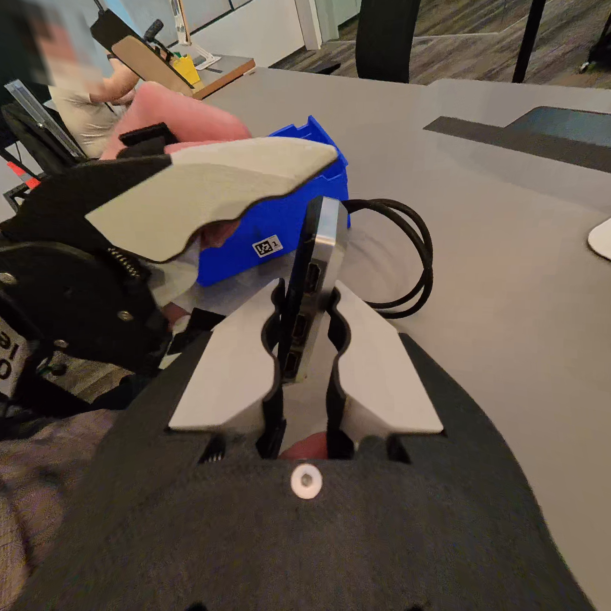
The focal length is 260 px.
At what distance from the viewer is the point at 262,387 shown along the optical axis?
73 millimetres

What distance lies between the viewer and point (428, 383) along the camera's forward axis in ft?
0.24

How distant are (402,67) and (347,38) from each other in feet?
13.42

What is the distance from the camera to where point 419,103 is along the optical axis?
553mm

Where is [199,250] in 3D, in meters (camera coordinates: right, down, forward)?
(-0.064, -0.033, 0.154)

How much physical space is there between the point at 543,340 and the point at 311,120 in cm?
44.3

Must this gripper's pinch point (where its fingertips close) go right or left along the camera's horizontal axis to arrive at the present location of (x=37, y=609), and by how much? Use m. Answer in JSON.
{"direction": "left", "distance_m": 0.041}

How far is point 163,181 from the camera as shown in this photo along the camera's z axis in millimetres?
87

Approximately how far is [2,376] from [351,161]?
561 millimetres

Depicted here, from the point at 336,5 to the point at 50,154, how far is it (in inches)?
185.77

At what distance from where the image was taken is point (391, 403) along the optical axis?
0.07 m

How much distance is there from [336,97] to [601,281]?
774 mm

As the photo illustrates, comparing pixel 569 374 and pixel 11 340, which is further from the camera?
pixel 569 374

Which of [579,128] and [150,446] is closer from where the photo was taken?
[150,446]

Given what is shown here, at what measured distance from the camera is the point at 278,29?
12.720 feet

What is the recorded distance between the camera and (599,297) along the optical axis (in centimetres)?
23.9

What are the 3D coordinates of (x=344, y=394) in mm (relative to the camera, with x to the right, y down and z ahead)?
(11, 25, 71)

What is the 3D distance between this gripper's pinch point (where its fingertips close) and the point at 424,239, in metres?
0.16

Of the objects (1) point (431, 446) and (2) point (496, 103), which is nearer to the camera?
(1) point (431, 446)

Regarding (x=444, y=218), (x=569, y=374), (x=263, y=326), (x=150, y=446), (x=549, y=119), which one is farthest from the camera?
(x=549, y=119)

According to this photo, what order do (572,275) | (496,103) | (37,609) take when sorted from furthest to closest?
(496,103) → (572,275) → (37,609)

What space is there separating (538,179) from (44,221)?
0.49 meters

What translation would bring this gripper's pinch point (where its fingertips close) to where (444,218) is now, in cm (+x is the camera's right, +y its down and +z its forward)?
(19.1, -10.5, 19.9)

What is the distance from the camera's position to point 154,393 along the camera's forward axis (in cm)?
7.1

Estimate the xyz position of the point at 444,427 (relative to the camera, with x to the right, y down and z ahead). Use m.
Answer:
(0.034, 0.030, 0.064)

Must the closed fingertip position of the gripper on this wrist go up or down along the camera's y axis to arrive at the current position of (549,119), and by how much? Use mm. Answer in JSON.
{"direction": "up", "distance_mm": 273}

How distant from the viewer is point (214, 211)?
9.5cm
